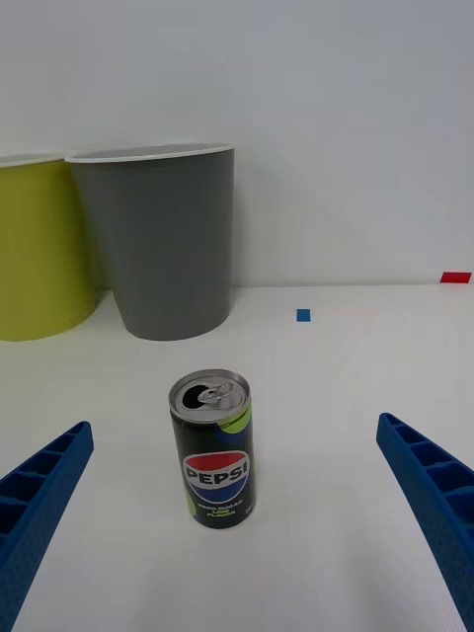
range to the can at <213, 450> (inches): 9.3
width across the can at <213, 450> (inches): 1.9
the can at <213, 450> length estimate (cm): 11.2
